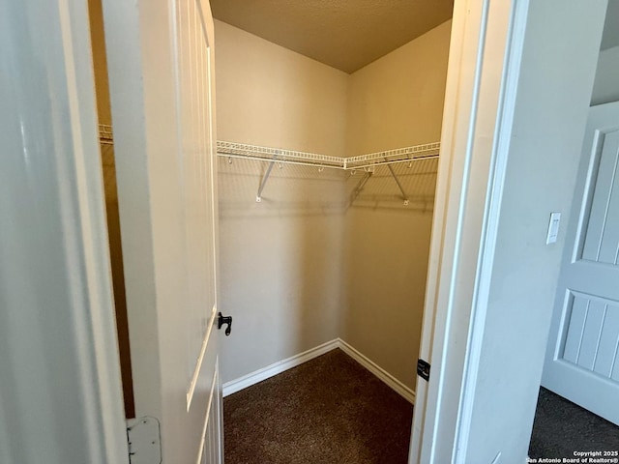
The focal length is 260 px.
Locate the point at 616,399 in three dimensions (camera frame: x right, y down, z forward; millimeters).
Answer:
(1960, 1071, 1660)

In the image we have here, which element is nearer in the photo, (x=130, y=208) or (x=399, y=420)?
(x=130, y=208)

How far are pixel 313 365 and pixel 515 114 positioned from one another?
7.15 feet

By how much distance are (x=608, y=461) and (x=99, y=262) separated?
253 centimetres

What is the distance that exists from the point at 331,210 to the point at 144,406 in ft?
6.40

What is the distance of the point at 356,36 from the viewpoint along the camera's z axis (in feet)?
5.43

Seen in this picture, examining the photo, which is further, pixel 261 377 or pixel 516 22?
pixel 261 377

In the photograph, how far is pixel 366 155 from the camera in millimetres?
1961

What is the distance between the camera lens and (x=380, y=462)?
1.43 meters

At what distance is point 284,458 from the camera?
1.44 m

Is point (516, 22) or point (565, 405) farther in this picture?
point (565, 405)

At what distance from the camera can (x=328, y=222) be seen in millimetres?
2223

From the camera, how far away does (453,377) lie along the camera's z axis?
792 mm

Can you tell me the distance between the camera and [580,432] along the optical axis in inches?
63.9

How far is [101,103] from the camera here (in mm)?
539

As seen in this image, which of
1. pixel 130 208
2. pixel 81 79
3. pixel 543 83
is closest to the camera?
pixel 81 79

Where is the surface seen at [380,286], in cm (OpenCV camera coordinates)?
(56, 43, 204)

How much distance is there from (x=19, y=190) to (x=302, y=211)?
1824mm

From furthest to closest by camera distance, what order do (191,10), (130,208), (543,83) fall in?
1. (543,83)
2. (191,10)
3. (130,208)

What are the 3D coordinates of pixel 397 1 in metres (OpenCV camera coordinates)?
(0.46, -1.21, 1.36)

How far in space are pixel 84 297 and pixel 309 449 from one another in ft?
5.61

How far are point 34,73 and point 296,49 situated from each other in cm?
198

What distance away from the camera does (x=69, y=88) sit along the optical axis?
0.26 meters
